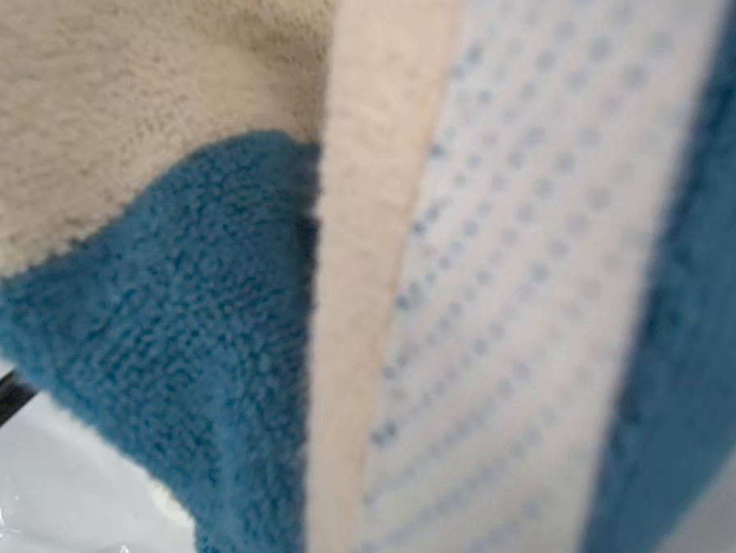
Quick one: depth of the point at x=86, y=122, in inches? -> approx. 3in
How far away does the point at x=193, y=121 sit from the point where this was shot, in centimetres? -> approx. 8cm
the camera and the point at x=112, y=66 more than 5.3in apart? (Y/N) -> N
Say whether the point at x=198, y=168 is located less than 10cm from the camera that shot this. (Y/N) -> Y
